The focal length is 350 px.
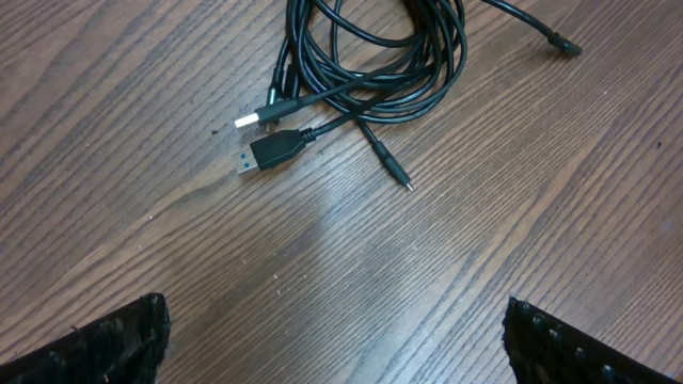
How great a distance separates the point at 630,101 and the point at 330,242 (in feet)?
0.866

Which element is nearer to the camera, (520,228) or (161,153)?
(161,153)

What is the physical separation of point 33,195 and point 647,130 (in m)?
0.443

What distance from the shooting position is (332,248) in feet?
0.778

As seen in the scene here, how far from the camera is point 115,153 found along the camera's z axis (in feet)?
0.711

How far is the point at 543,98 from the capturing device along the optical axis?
263 millimetres

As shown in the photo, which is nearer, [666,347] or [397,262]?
[397,262]

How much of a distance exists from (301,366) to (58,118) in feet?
0.725

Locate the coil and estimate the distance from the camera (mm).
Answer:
[372, 64], 242 mm

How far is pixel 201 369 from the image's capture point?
0.732ft

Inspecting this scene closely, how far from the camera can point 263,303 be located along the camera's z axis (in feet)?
0.754

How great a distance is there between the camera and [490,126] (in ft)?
0.839

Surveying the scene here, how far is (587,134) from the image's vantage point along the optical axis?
0.268 meters

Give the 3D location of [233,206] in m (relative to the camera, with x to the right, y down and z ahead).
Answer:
(-0.072, 0.009, 0.228)

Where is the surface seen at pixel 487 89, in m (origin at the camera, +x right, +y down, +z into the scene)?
(0.107, -0.077, 0.256)

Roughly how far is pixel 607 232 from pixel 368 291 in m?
0.197

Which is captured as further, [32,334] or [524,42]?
[524,42]

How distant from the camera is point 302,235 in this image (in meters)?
0.234
